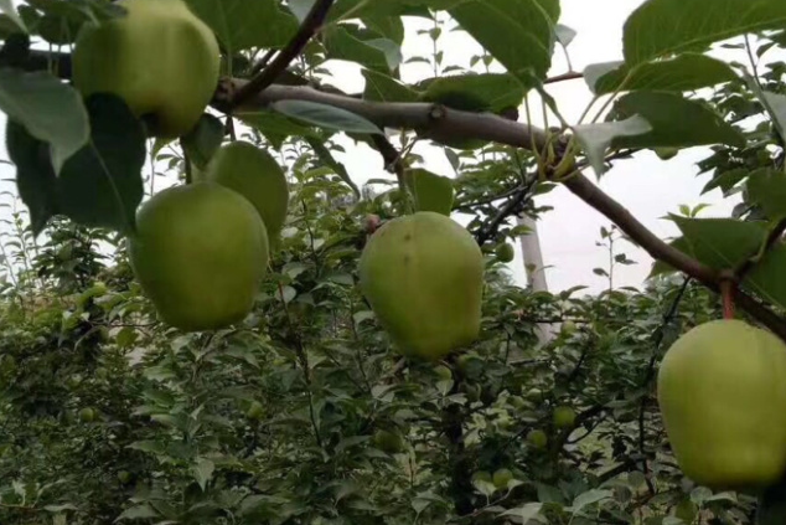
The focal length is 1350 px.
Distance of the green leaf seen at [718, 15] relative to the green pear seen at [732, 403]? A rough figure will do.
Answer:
Close to 19 cm.
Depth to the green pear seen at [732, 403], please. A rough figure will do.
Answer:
67 cm.
